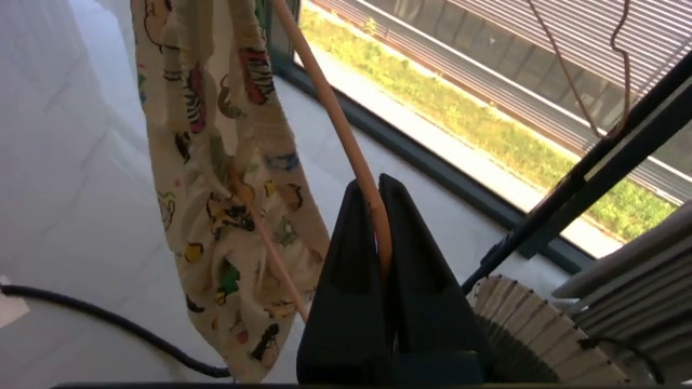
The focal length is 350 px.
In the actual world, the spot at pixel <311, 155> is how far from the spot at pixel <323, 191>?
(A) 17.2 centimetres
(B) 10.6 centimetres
(A)
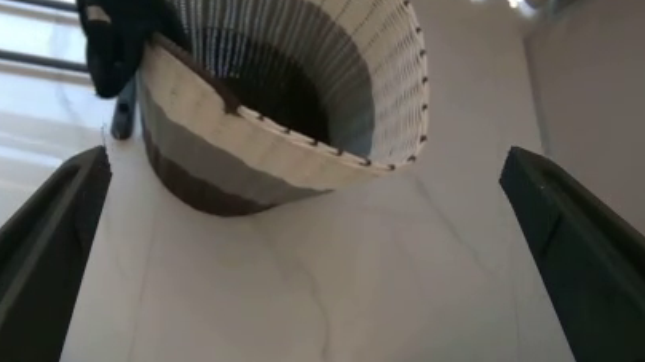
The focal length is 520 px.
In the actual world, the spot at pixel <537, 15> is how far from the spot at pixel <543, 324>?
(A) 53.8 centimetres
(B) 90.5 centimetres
(B)
